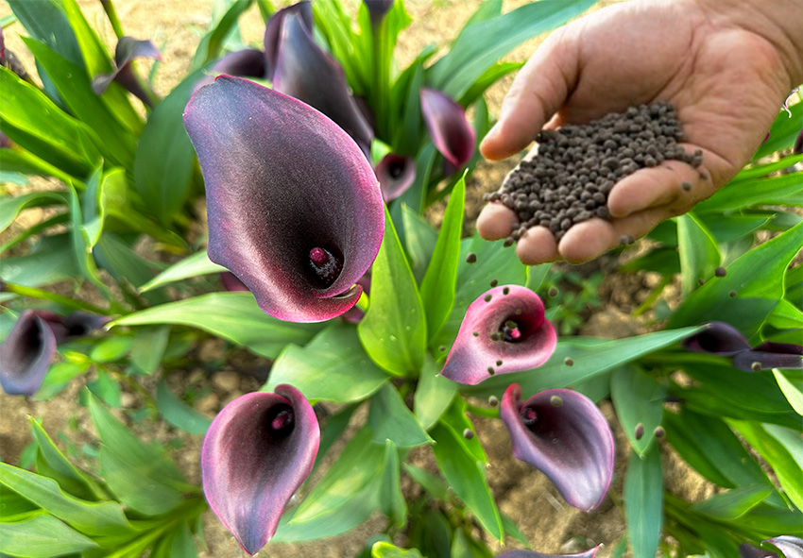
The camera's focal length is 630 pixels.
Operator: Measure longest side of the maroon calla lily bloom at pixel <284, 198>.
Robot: It comes to about 0.111 meters.
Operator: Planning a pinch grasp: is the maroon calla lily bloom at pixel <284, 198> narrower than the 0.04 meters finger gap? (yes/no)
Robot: no
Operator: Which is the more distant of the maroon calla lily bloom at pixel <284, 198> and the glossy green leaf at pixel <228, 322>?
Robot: the glossy green leaf
